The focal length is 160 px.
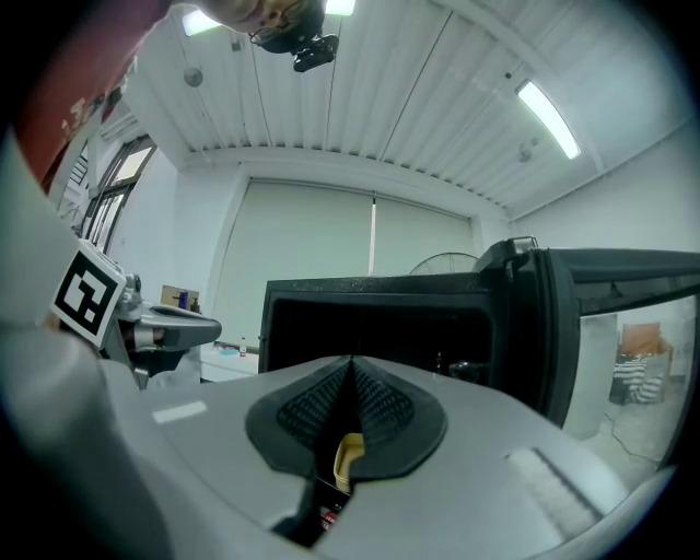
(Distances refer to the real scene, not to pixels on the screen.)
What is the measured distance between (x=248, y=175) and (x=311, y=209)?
41.49 inches

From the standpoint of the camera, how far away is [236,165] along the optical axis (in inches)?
66.16

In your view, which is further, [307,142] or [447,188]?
[447,188]

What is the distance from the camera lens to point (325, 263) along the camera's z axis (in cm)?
185.2

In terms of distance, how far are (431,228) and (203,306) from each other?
2.978m

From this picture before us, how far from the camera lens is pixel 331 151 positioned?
1.827 meters

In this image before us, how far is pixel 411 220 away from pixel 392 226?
34.0cm

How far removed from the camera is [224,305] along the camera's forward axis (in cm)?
152.1

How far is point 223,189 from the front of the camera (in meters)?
1.599

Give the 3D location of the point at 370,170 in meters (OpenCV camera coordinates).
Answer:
(0.215, -1.317, 1.872)

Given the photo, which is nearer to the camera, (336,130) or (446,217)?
(336,130)

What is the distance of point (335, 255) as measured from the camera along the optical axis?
1.893m

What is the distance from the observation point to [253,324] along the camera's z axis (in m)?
1.563

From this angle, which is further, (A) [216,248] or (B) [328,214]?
(B) [328,214]

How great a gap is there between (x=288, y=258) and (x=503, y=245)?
6.166 ft

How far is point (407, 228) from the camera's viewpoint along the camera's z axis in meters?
2.143

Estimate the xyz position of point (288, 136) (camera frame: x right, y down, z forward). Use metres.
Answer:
(-0.784, -1.670, 1.566)

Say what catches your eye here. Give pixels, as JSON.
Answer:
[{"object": "container", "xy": [349, 454]}]
